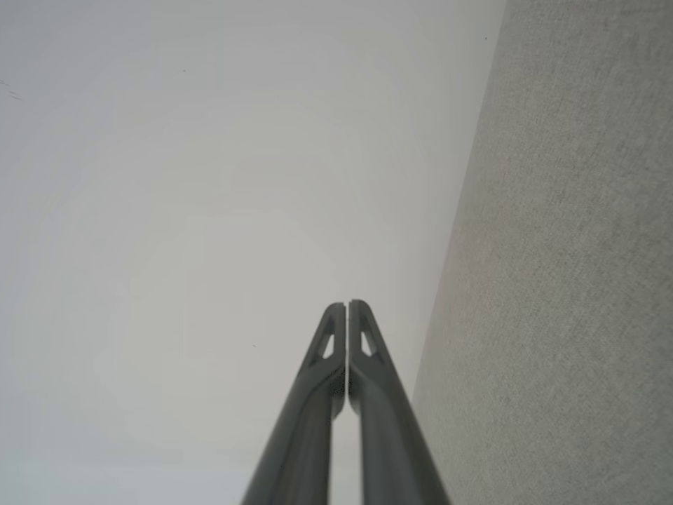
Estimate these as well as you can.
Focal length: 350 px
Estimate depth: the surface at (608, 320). 160mm
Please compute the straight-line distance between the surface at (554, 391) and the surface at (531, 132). 166mm
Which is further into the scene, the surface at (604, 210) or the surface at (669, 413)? the surface at (604, 210)
